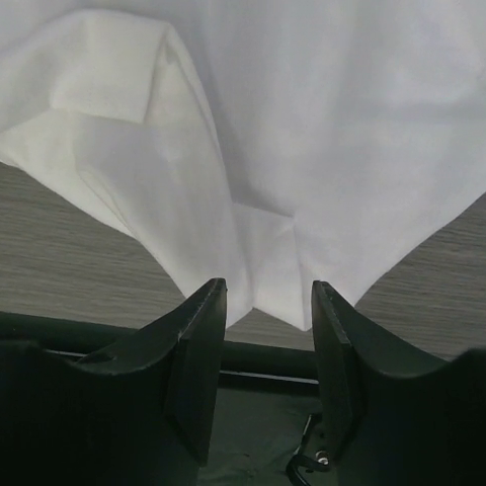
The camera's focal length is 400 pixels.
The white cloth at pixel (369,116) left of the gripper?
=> No.
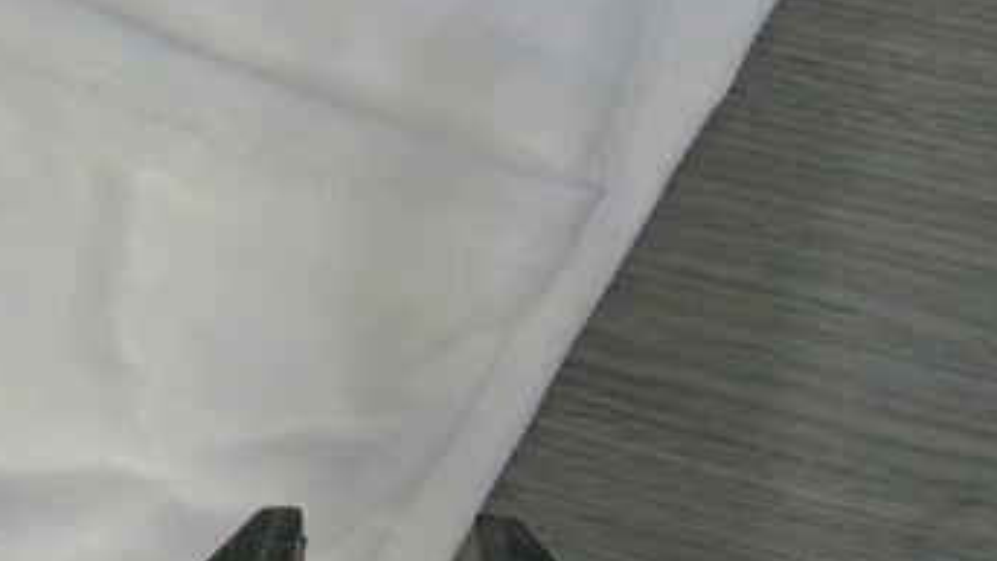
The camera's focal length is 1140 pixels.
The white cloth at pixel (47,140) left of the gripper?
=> Yes.
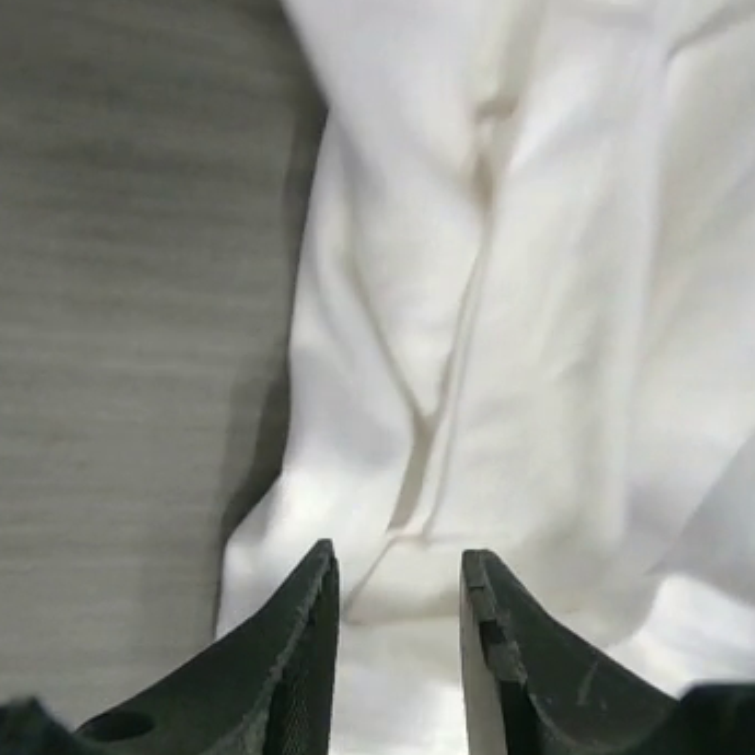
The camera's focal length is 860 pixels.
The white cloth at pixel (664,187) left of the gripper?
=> No.
